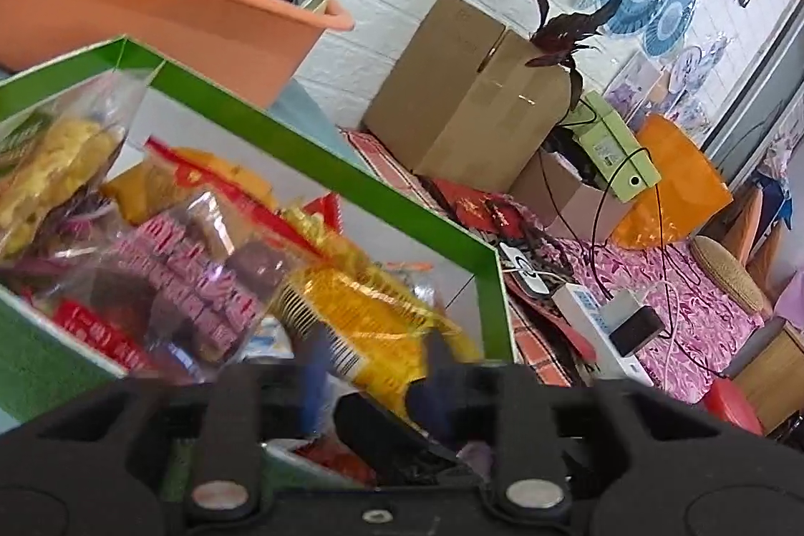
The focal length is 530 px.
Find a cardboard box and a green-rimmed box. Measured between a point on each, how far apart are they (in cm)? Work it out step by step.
Cardboard box: at (465, 95), depth: about 70.8 cm
Green-rimmed box: at (293, 138), depth: about 31.2 cm
Difference across the image: about 20.4 cm
Depth difference = 70.8 - 31.2 = 39.6 cm
Total distance = sqrt(difference across the image^2 + depth difference^2) = sqrt(20.4^2 + 39.6^2) = 44.5 cm
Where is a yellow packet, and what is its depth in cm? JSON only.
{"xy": [365, 317], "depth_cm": 20.2}
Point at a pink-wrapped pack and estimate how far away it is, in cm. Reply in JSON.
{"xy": [193, 274], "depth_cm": 15.5}
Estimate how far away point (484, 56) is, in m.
0.690
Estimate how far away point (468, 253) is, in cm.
33.3
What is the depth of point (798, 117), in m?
2.350
